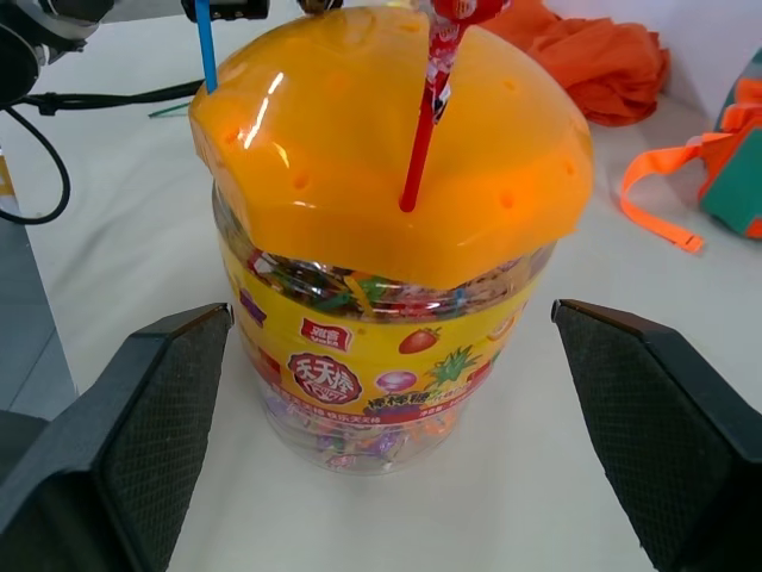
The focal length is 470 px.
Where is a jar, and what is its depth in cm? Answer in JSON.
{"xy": [393, 347], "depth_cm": 16.8}
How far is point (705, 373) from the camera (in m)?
0.067
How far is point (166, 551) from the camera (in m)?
0.068
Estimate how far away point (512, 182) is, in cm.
13.4
